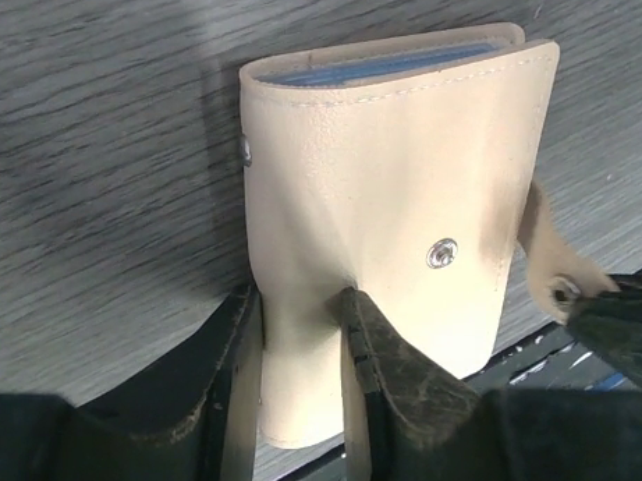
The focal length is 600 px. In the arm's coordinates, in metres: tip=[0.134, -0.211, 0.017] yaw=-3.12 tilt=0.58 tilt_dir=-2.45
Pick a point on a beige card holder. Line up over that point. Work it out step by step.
Beige card holder: at (396, 200)
Spot straight below the gripper: (294, 300)
Gap right in the picture: about 0.019 m
Gap up in the picture: about 0.030 m
Picture right, in the arm's axes = (cos(yaw), sin(yaw)) = (cos(-3.12), sin(-3.12)) = (-1.000, -0.022)
Picture up, in the arm's axes = (-sin(yaw), cos(yaw)) = (0.022, -1.000)
Move = gap right * picture right + gap up * picture up = 0.019 * (-1.000, -0.022) + 0.030 * (0.022, -1.000) = (-0.018, -0.030) m
Goal = tip + move = (0.134, -0.211) + (-0.018, -0.030) = (0.116, -0.241) m
Length of the move = sqrt((-0.018)^2 + (-0.030)^2) = 0.035 m
Lined up to begin with (within 0.02 m)? 0.035 >= 0.02, so no
